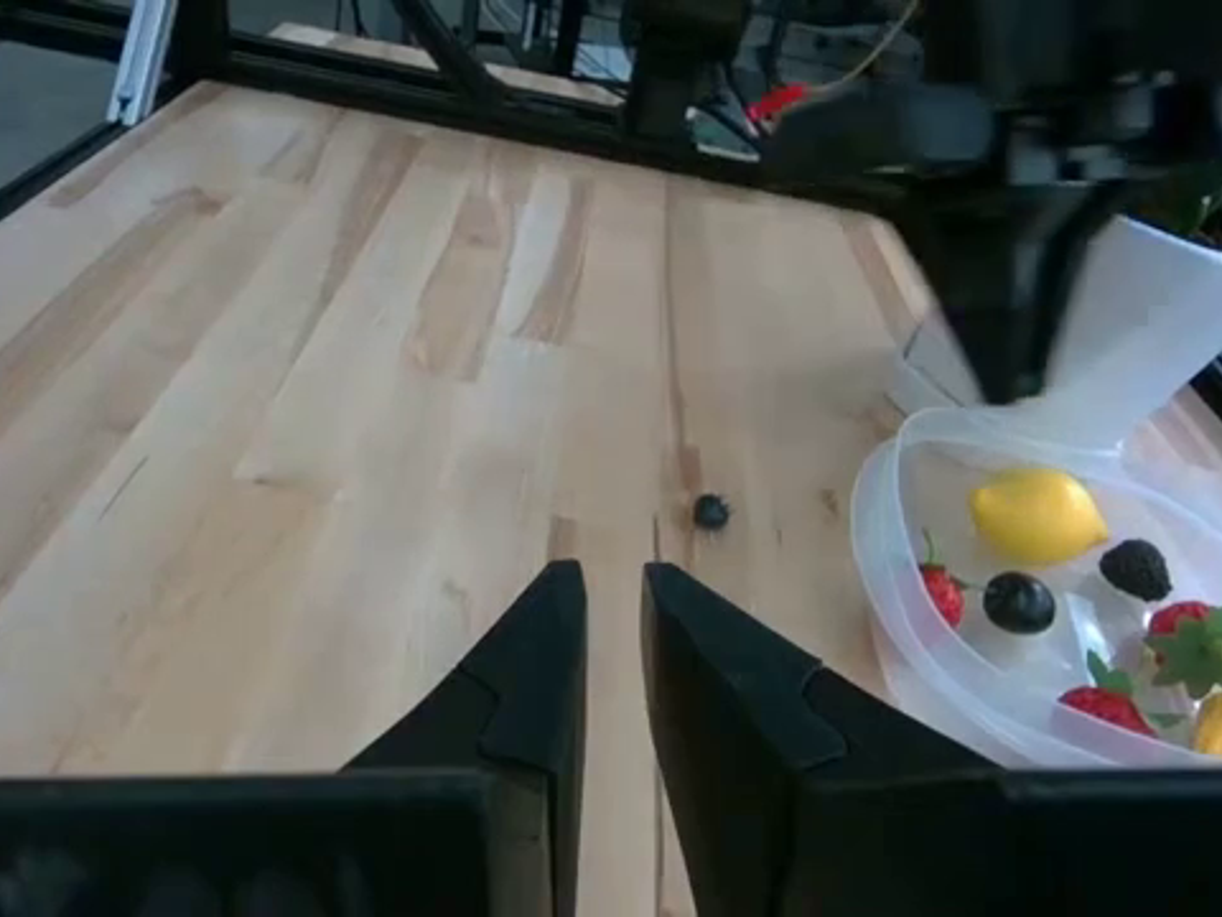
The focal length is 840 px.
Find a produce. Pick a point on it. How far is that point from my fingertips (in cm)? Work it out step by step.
Where the fingertips would meet: pixel (632, 600), depth ≈ 10.9 cm
Produce: pixel (1034, 513), depth ≈ 35.3 cm
Ahead = object depth - fingertip depth = 35.3 - 10.9 = 24.4 cm
Right of the fingertips ≈ 19.5 cm
Down from the fingertips ≈ 0.5 cm
Distance = sqrt(ahead^2 + right^2 + down^2) = sqrt(24.4^2 + 19.5^2 + 0.5^2) = 31.2 cm
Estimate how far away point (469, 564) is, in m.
0.321
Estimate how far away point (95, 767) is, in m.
0.239
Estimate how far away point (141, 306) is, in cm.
40.9
